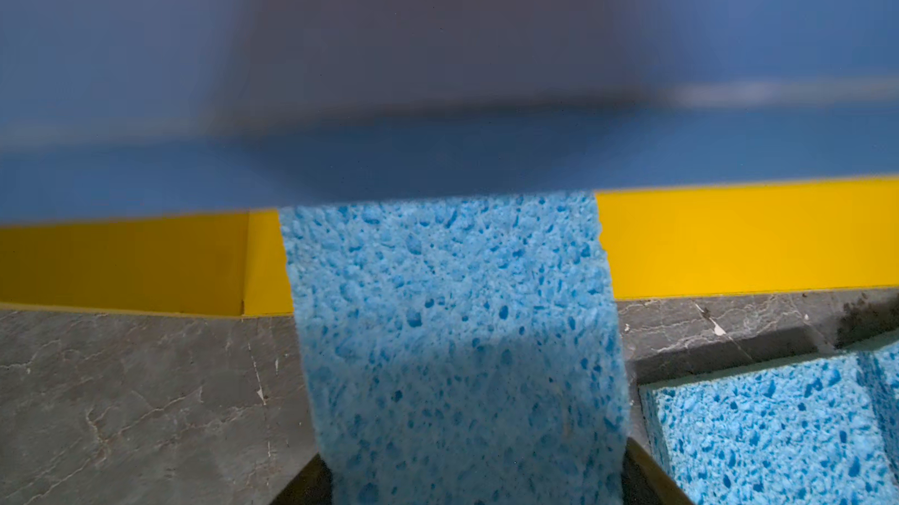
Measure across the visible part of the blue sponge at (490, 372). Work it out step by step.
True size ≈ 6.4 cm
Opposite edges: (312, 403), (620, 351)
Size in the image = √((620 − 312)² + (403 − 351)²) = 312 px
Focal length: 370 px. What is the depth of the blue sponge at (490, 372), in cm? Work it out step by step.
Depth = focal length × true size / size in the image = 370 × 6.4 / 312 = 7.6 cm
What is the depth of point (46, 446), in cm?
15.6
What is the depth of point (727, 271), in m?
0.146
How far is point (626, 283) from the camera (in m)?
0.147
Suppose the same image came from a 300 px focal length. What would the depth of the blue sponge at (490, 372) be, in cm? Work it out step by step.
Depth = focal length × true size / size in the image = 300 × 6.4 / 312 = 6.2 cm
